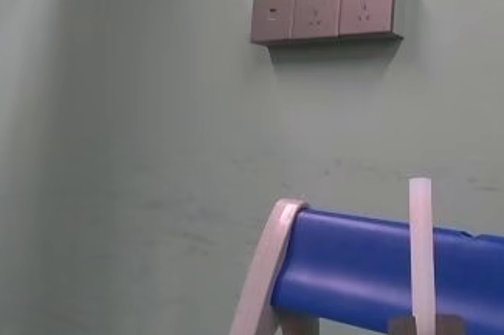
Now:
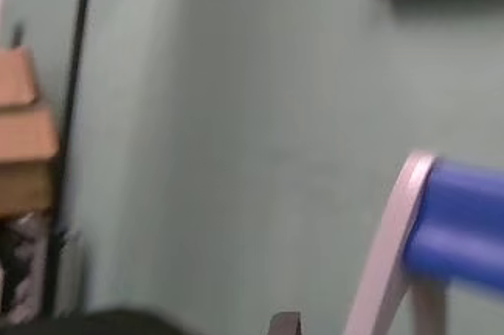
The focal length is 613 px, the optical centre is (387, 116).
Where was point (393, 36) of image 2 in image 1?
[272, 83]
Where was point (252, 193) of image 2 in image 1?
[130, 243]
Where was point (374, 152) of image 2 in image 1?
[256, 197]
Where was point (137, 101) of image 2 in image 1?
[2, 151]
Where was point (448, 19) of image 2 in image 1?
[325, 66]
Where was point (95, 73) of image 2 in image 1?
out of view
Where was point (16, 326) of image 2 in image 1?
out of view
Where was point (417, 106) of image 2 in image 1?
[297, 150]
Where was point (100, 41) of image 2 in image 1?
out of view
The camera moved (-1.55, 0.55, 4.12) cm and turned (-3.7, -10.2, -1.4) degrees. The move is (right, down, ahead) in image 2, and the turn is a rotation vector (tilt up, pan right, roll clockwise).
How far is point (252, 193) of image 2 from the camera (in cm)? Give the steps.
Match in image 1: (130, 243)
Lens distortion: small
Corrected for the turn = (130, 243) rotated by (3.7, 10.2, 1.4) degrees = (250, 192)
Parallax in x = 250 - 252 = -2 px, too small to triangulate
Depth by eye ≈ 119.0 cm
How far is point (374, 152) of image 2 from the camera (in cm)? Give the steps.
Match in image 1: (256, 197)
Lens distortion: small
Corrected for the turn = (256, 197) rotated by (3.7, 10.2, 1.4) degrees = (366, 154)
Parallax in x = 366 - 374 = -8 px, too small to triangulate
Depth by eye ≈ 98.3 cm
